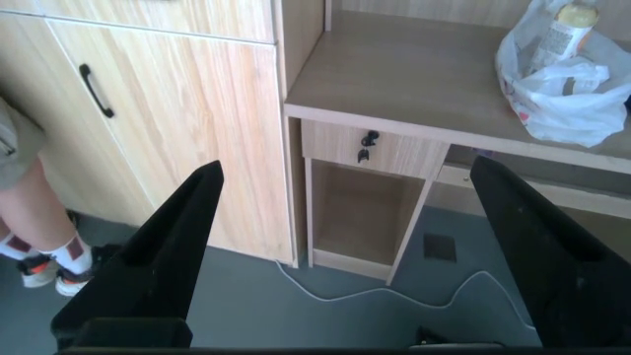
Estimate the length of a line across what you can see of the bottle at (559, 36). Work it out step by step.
True span ≈ 6.2 cm
Opposite edges: (548, 29), (579, 48)
Span in the image = √((579 − 548)² + (48 − 29)²) = 36 px
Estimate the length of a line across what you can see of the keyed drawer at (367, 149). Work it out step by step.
True span ≈ 25.9 cm
Opposite edges: (303, 139), (435, 160)
Span in the image = √((435 − 303)² + (160 − 139)²) = 134 px
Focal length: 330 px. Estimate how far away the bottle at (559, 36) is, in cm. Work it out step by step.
Distance = focal length × true span ÷ span in the image = 330 × 6.2 ÷ 36 = 56.8 cm
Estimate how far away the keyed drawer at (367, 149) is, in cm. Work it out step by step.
Distance = focal length × true span ÷ span in the image = 330 × 25.9 ÷ 134 = 63.8 cm
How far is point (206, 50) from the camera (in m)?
0.550
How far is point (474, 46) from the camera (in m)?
0.736
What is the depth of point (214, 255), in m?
1.091
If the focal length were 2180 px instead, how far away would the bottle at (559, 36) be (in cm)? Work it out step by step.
Distance = focal length × true span ÷ span in the image = 2180 × 6.2 ÷ 36 = 375.4 cm
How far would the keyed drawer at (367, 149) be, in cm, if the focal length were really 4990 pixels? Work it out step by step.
Distance = focal length × true span ÷ span in the image = 4990 × 25.9 ÷ 134 = 964.5 cm
